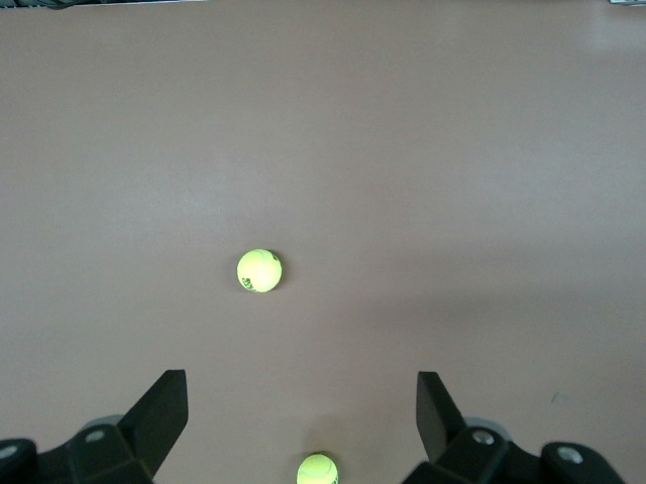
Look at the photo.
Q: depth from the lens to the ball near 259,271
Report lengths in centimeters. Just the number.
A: 59.4
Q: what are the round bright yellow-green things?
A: tennis balls
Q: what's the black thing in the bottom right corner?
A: a gripper finger
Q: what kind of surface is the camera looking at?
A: It's a plain, smooth, greyish-beige surface with a slight sheen.
